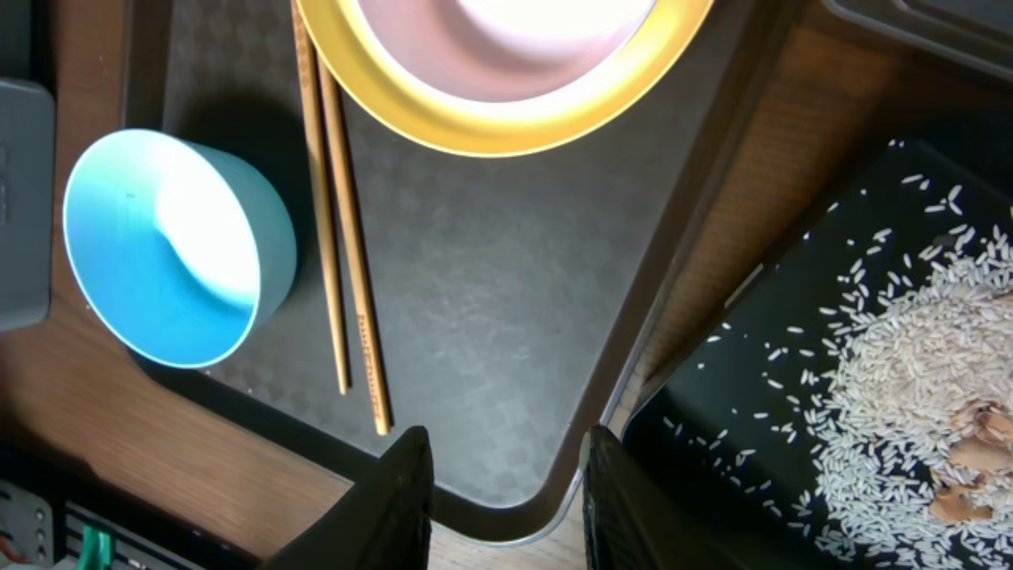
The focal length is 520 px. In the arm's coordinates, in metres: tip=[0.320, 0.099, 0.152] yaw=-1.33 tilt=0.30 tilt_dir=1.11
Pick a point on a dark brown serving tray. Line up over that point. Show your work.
Dark brown serving tray: at (507, 317)
Going straight down, the gripper lands at: (581, 279)
Offset right in the picture ≈ -0.037 m
Offset up in the picture ≈ -0.023 m
Picture right, in the arm's axes = (cos(yaw), sin(yaw)) = (cos(-1.33), sin(-1.33)) = (0.238, -0.971)
Picture up, in the arm's axes = (-sin(yaw), cos(yaw)) = (0.971, 0.238)
Move = offset right × picture right + offset up × picture up = -0.037 × (0.238, -0.971) + (-0.023) × (0.971, 0.238) = (-0.031, 0.030) m
New position = tip + move = (0.320, 0.099) + (-0.031, 0.030) = (0.289, 0.129) m
Length of the move = √((-0.031)² + 0.030²) = 0.043 m
Lined up before moving (within 0.02 m)? 0.043 ≥ 0.02, so no
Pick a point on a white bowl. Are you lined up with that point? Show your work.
White bowl: at (507, 32)
Going straight down, the gripper lands at: (581, 279)
Offset right in the picture ≈ -0.035 m
Offset up in the picture ≈ 0.109 m
Picture right, in the arm's axes = (cos(yaw), sin(yaw)) = (cos(-1.33), sin(-1.33)) = (0.238, -0.971)
Picture up, in the arm's axes = (-sin(yaw), cos(yaw)) = (0.971, 0.238)
Move = offset right × picture right + offset up × picture up = -0.035 × (0.238, -0.971) + 0.109 × (0.971, 0.238) = (0.098, 0.060) m
New position = tip + move = (0.320, 0.099) + (0.098, 0.060) = (0.418, 0.159) m
Length of the move = √(0.098² + 0.060²) = 0.115 m
Lined up (within 0.02 m)? 0.115 ≥ 0.02, so no
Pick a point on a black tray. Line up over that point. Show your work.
Black tray: at (744, 412)
Going straight down, the gripper lands at: (581, 279)
Offset right in the picture ≈ 0.080 m
Offset up in the picture ≈ -0.061 m
Picture right, in the arm's axes = (cos(yaw), sin(yaw)) = (cos(-1.33), sin(-1.33)) = (0.238, -0.971)
Picture up, in the arm's axes = (-sin(yaw), cos(yaw)) = (0.971, 0.238)
Move = offset right × picture right + offset up × picture up = 0.080 × (0.238, -0.971) + (-0.061) × (0.971, 0.238) = (-0.040, -0.092) m
New position = tip + move = (0.320, 0.099) + (-0.040, -0.092) = (0.280, 0.007) m
Length of the move = √((-0.040)² + (-0.092)²) = 0.100 m
Lined up before moving (within 0.02 m)? 0.100 ≥ 0.02, so no
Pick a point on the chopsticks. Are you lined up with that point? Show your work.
Chopsticks: at (350, 238)
Going straight down, the gripper lands at: (581, 279)
Offset right in the picture ≈ -0.120 m
Offset up in the picture ≈ 0.015 m
Picture right, in the arm's axes = (cos(yaw), sin(yaw)) = (cos(-1.33), sin(-1.33)) = (0.238, -0.971)
Picture up, in the arm's axes = (-sin(yaw), cos(yaw)) = (0.971, 0.238)
Move = offset right × picture right + offset up × picture up = -0.120 × (0.238, -0.971) + 0.015 × (0.971, 0.238) = (-0.014, 0.120) m
New position = tip + move = (0.320, 0.099) + (-0.014, 0.120) = (0.306, 0.219) m
Length of the move = √((-0.014)² + 0.120²) = 0.121 m
Lined up (within 0.02 m)? 0.121 ≥ 0.02, so no
